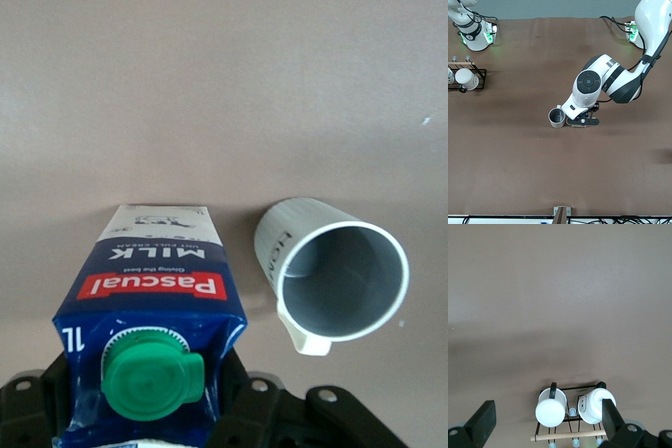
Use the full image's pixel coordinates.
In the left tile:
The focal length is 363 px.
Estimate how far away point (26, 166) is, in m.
0.31
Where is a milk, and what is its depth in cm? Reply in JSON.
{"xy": [148, 308], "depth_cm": 12.4}
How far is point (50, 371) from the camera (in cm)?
12.5
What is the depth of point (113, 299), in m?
0.13
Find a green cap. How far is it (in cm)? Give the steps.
Pixel: (150, 377)
Edge pixels: (102, 374), (204, 374)
Size in the image = 204 - 102 = 102 px
Physical size: about 3.4 cm
Distance from the camera = focal length * physical size / size in the image = 363 * 3.4 / 102 = 12.1 cm
